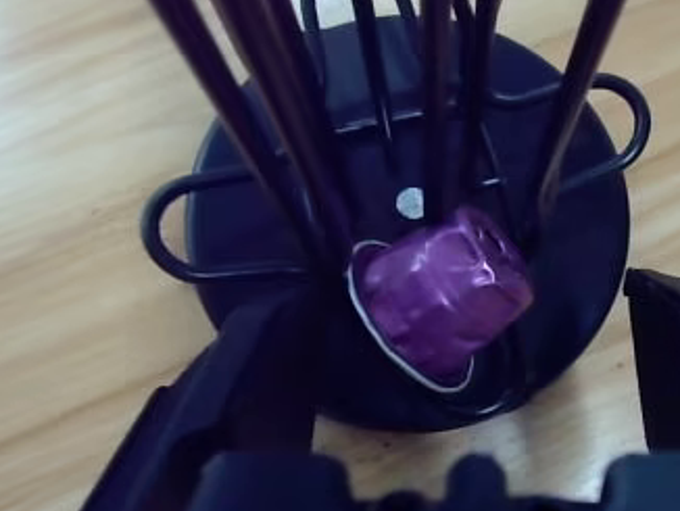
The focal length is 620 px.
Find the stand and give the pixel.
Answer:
(407, 205)

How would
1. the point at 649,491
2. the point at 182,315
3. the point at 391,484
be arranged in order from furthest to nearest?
the point at 182,315, the point at 391,484, the point at 649,491

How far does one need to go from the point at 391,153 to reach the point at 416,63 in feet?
0.089

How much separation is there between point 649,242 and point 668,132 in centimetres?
3.4

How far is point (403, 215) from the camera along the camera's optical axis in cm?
15.4

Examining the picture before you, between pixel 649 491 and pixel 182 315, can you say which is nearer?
pixel 649 491

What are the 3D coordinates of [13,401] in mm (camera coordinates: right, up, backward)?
(-76, -36, -165)

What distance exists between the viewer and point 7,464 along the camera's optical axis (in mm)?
160

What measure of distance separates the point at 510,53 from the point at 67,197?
0.122m

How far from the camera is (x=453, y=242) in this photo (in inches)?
4.55

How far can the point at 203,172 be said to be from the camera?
0.505 feet

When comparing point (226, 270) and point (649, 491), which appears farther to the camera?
point (226, 270)

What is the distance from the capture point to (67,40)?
0.196 m

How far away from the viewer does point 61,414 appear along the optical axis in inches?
6.37

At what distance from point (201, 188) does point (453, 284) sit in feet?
0.223

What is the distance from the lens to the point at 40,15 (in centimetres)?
20.0

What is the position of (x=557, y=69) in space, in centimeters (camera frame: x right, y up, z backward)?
(5.9, 5.1, -16.6)

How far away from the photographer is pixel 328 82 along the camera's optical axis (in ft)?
0.557
